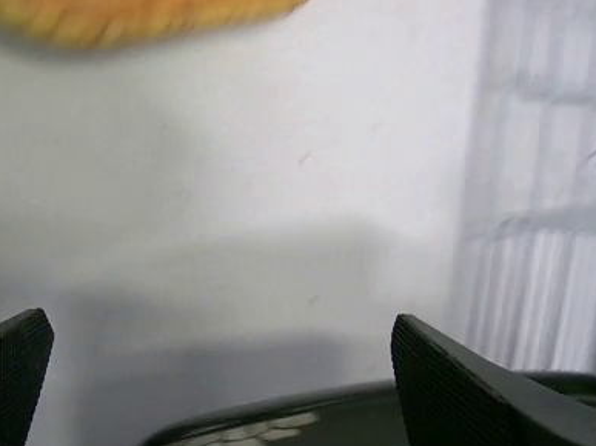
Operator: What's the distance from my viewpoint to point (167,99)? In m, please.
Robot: Approx. 0.248 metres.
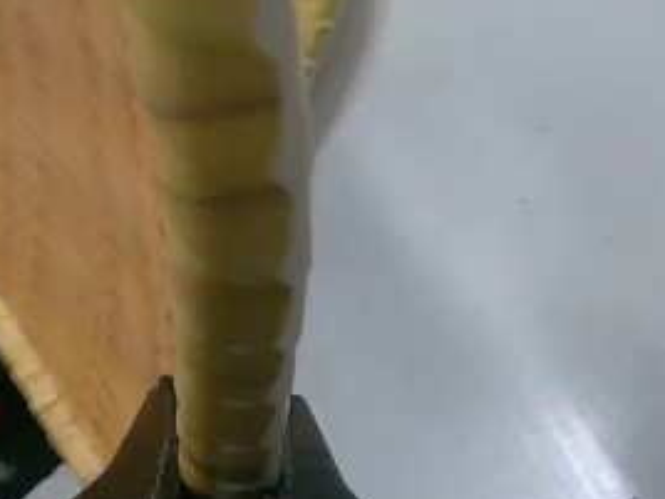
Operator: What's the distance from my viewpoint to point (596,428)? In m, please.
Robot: Approx. 0.302 metres.
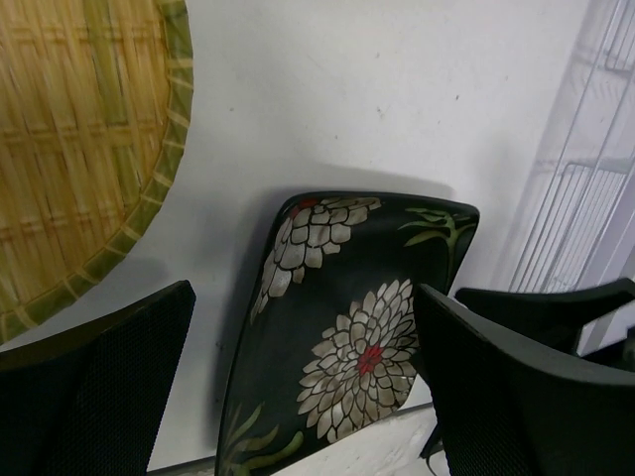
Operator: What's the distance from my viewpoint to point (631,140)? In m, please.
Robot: Approx. 0.587 metres.
